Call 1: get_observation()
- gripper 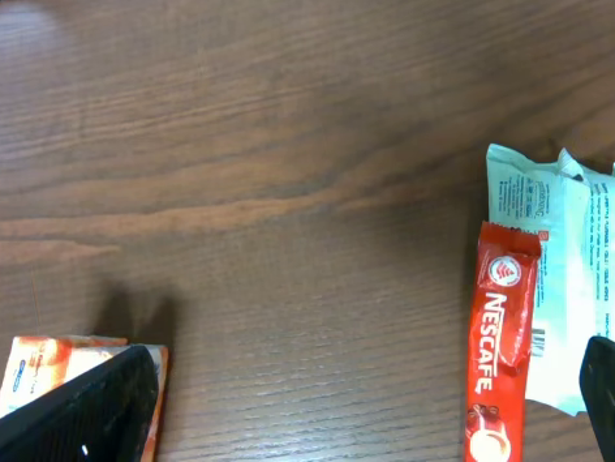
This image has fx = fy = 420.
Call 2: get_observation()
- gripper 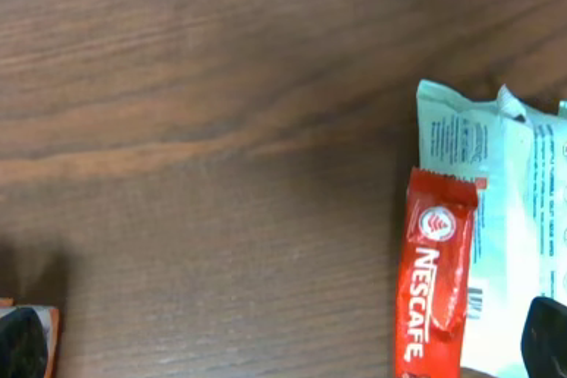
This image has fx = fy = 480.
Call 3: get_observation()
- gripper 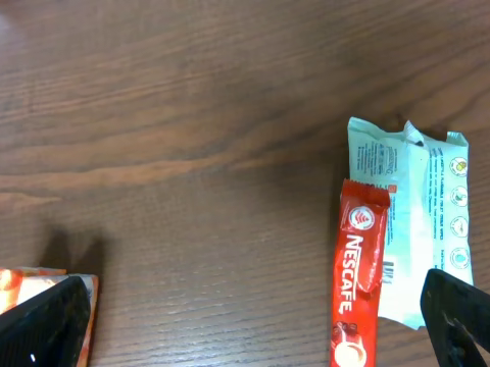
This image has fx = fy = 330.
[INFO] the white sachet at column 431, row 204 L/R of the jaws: right
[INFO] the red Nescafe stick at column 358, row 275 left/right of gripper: right
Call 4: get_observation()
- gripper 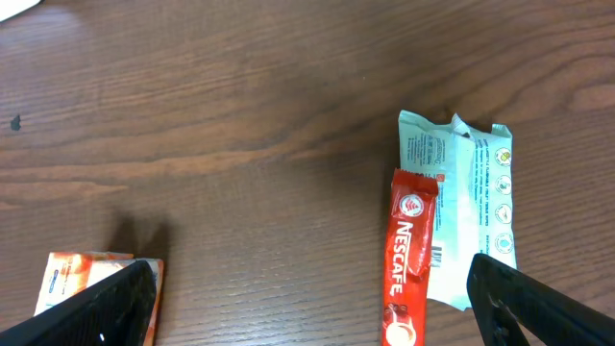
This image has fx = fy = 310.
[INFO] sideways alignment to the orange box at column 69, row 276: 151 millimetres left
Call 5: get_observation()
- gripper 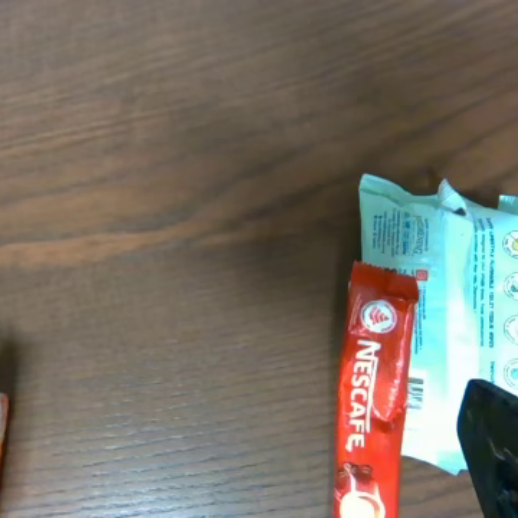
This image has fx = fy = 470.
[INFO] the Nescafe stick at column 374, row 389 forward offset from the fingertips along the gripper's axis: 86 millimetres
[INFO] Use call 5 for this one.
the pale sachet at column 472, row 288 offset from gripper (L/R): 115 millimetres right
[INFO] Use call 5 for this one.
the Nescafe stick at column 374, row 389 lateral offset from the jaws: 68 millimetres right
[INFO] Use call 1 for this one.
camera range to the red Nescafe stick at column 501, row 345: 198 millimetres
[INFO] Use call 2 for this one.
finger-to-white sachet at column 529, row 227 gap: 157 millimetres
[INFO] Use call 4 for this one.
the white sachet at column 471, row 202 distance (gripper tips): 157 millimetres
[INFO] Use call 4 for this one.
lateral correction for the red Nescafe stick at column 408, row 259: 66 millimetres right
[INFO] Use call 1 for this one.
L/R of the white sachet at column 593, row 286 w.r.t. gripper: right
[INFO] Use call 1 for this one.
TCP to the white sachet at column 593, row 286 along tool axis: 102 millimetres
